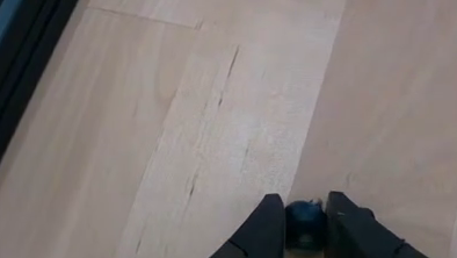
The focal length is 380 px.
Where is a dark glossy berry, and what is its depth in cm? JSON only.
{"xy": [306, 216], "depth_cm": 10.2}
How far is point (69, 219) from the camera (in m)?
0.116
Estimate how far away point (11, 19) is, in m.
0.123
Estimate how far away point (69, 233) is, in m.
0.115
